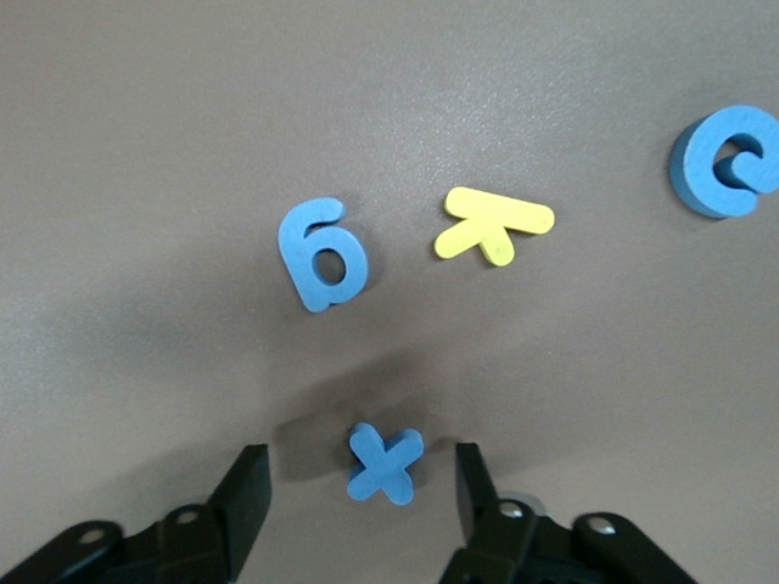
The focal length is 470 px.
Question: Is the small blue foam letter near <301, 240> leftwards compared to the claw?
A. No B. Yes
Answer: B. Yes

Question: What's the camera's distance to the small blue foam letter near <301, 240>?
A. 557mm B. 143mm C. 72mm D. 282mm
Answer: B. 143mm

